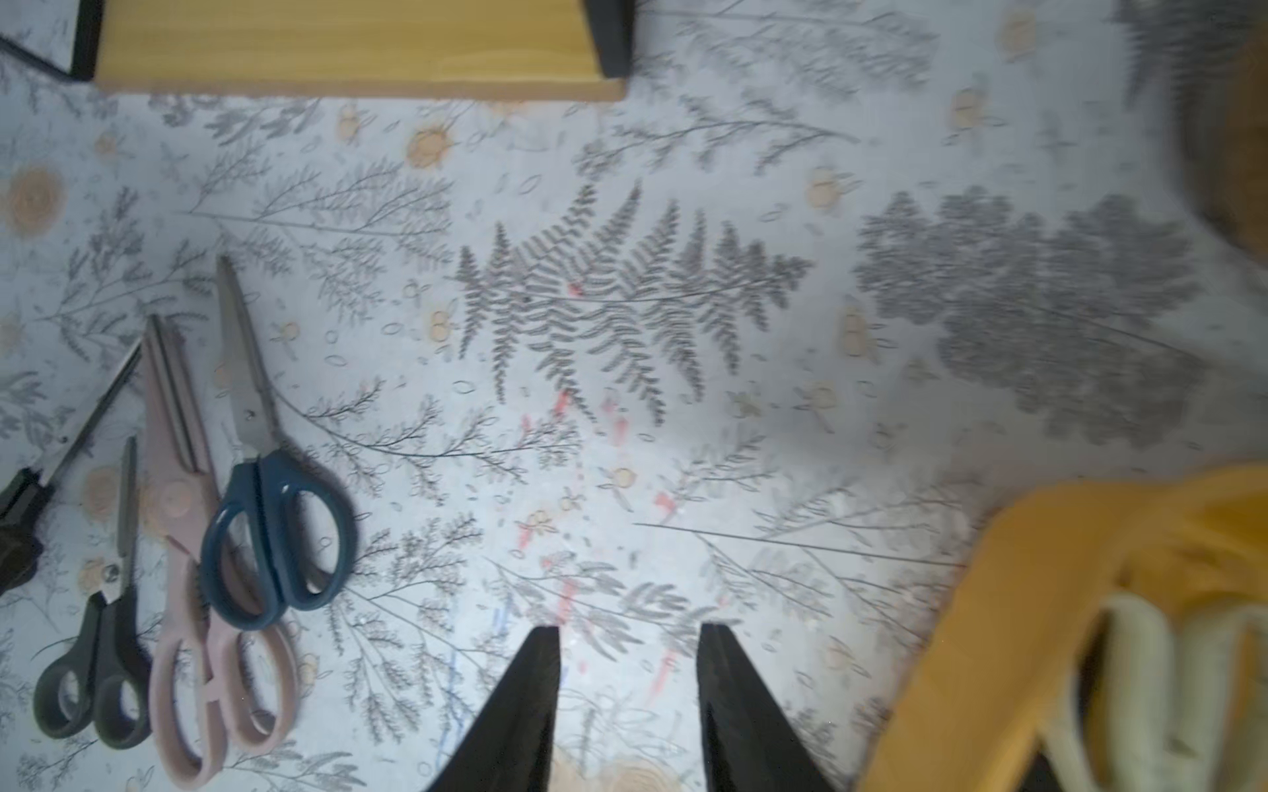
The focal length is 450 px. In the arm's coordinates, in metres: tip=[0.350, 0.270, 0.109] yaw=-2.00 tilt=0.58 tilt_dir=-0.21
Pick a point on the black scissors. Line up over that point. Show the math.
Black scissors: pixel (107, 664)
Where the gripper would land: (661, 549)
Gap right in the picture ≈ -0.265 m
Gap up in the picture ≈ -0.060 m
Picture right, in the arm's axes = (cos(yaw), sin(yaw)) = (cos(-2.00), sin(-2.00)) = (-0.416, -0.909)
Picture up, in the arm's axes = (-sin(yaw), cos(yaw)) = (0.909, -0.416)
Move = gap right × picture right + gap up × picture up = -0.265 × (-0.416, -0.909) + (-0.060) × (0.909, -0.416) = (0.056, 0.266) m
Goal = tip + move = (0.350, 0.270) + (0.056, 0.266) = (0.406, 0.536) m
Distance to move = √(0.056² + 0.266²) = 0.272 m
Lined up before moving (within 0.02 m)? 0.272 ≥ 0.02, so no
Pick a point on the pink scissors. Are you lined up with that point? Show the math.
Pink scissors: pixel (178, 460)
Where the gripper would land: (661, 549)
Gap right in the picture ≈ -0.233 m
Gap up in the picture ≈ 0.032 m
Picture right, in the arm's axes = (cos(yaw), sin(yaw)) = (cos(-2.00), sin(-2.00)) = (-0.416, -0.909)
Picture up, in the arm's axes = (-sin(yaw), cos(yaw)) = (0.909, -0.416)
Move = gap right × picture right + gap up × picture up = -0.233 × (-0.416, -0.909) + 0.032 × (0.909, -0.416) = (0.126, 0.198) m
Goal = tip + move = (0.350, 0.270) + (0.126, 0.198) = (0.476, 0.468) m
Distance to move = √(0.126² + 0.198²) = 0.235 m
Lined up (within 0.02 m)? 0.235 ≥ 0.02, so no
